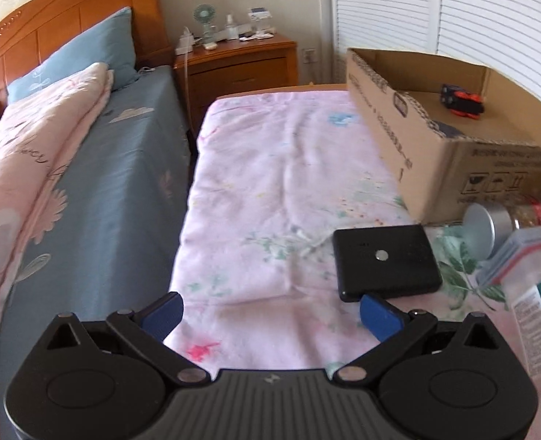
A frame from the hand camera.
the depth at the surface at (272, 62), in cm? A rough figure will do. approx. 94 cm
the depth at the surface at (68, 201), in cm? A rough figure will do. approx. 40 cm
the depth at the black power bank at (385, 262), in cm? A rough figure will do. approx. 16 cm
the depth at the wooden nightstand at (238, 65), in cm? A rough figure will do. approx. 92 cm
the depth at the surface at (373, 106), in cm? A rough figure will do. approx. 23 cm
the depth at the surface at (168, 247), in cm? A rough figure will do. approx. 48 cm
